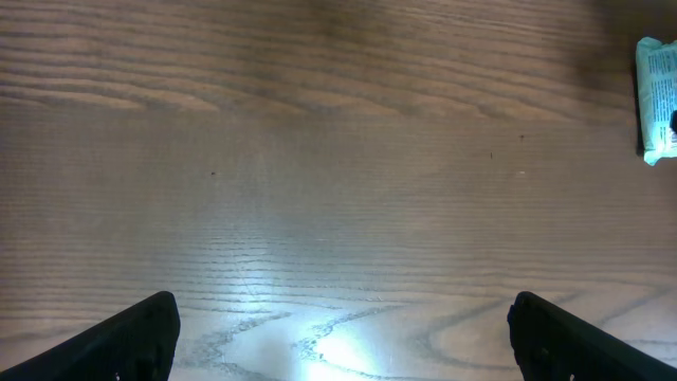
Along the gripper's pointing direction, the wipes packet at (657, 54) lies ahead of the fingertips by 297 mm.
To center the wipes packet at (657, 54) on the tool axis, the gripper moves 317 mm right and 45 mm up.
